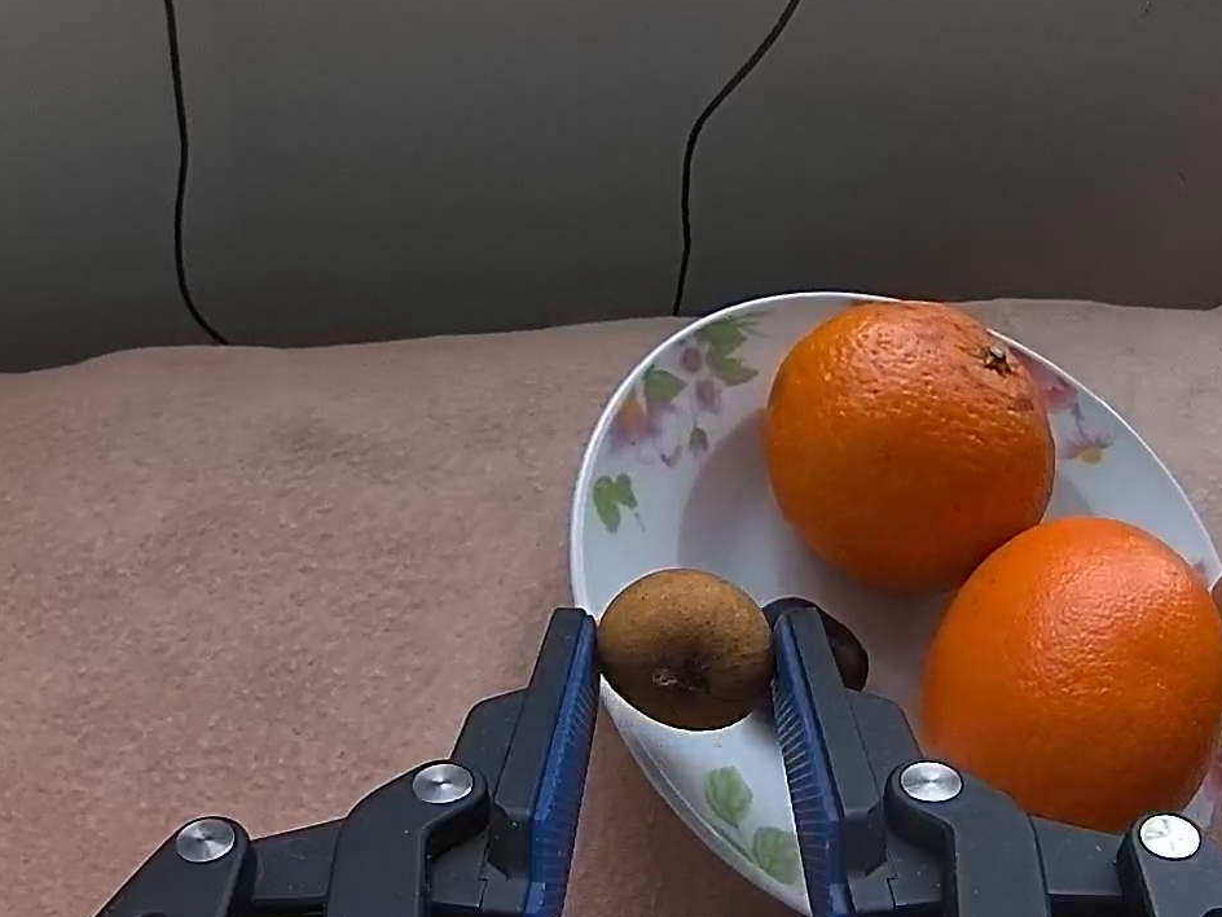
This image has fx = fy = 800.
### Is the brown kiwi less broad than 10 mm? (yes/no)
No.

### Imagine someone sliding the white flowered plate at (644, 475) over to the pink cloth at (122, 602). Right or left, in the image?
Left.

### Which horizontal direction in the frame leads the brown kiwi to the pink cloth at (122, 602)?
Left.

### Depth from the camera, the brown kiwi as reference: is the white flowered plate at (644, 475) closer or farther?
Farther.

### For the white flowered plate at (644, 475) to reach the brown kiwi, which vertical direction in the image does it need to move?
Down.

